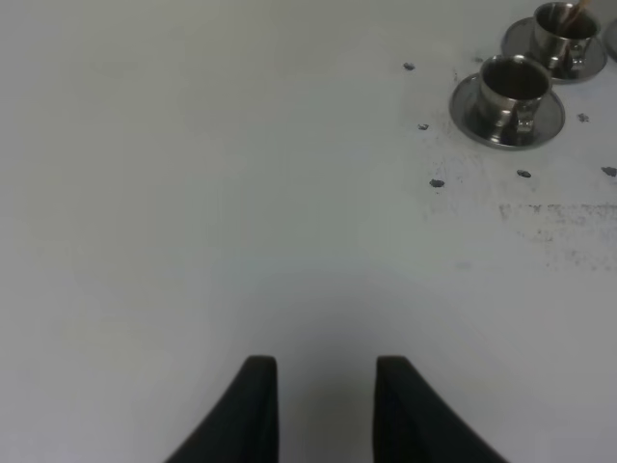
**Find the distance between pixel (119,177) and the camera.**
Roughly 463 millimetres

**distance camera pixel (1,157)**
Roughly 474 millimetres

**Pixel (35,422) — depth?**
Roughly 354 millimetres

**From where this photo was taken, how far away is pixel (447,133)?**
Roughly 496 millimetres

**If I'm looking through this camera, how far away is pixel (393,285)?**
Roughly 410 millimetres

